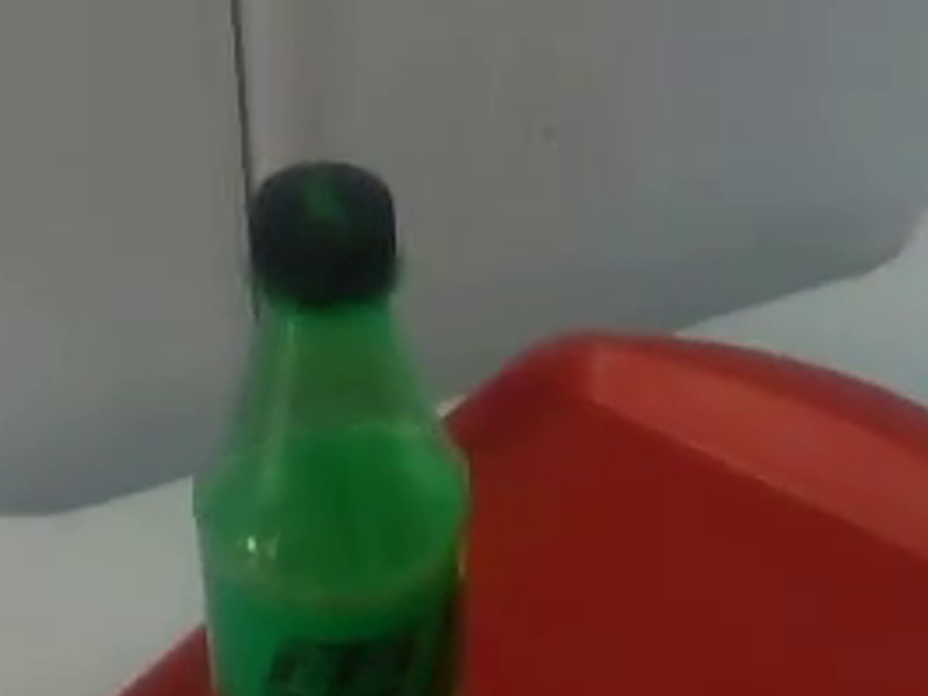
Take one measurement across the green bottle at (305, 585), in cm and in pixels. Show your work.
Real size: about 5.7 cm
Endpoints: (204, 585), (460, 585)
Size in pixels = 460 - 204 = 256 px
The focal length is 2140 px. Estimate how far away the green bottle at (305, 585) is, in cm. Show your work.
Distance from the camera = focal length * real size / size in pixels = 2140 * 5.7 / 256 = 47.6 cm
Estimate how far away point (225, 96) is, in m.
0.67
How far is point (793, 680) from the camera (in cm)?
66.9
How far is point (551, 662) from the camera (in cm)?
67.0
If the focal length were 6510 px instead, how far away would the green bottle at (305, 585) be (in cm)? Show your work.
Distance from the camera = focal length * real size / size in pixels = 6510 * 5.7 / 256 = 144.9 cm
